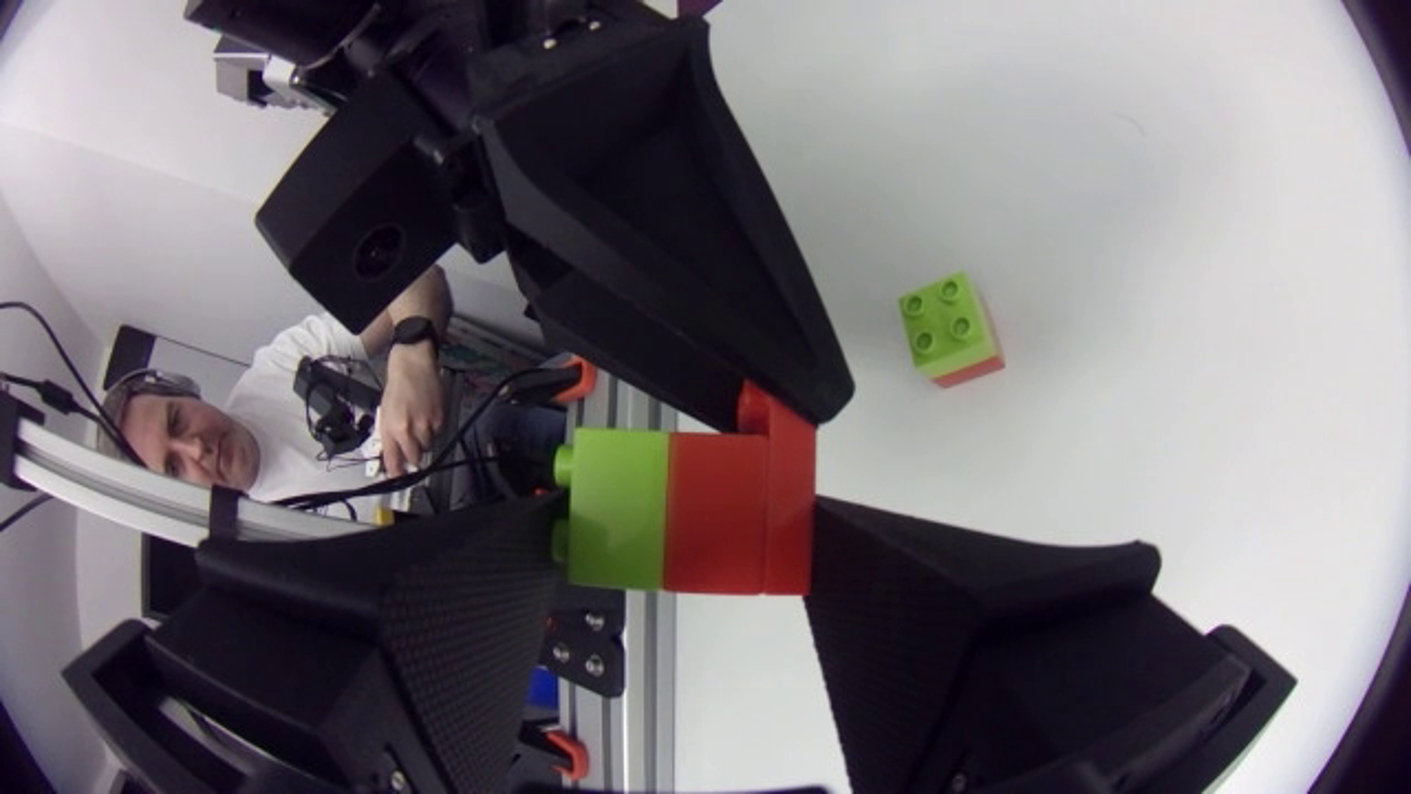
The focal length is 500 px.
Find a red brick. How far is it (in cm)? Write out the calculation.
Position in the image: (739, 512)
Edges: (666, 513), (763, 513)
Size in the image = 763 - 666 = 97 px
True size ≈ 2.1 cm
Distance from the camera = focal length · true size / size in the image = 500 · 2.1 / 97 = 10.8 cm
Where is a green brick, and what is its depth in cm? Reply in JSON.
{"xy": [614, 512], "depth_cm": 10.7}
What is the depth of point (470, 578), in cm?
7.0
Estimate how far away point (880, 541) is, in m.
0.078
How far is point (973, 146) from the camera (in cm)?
21.2
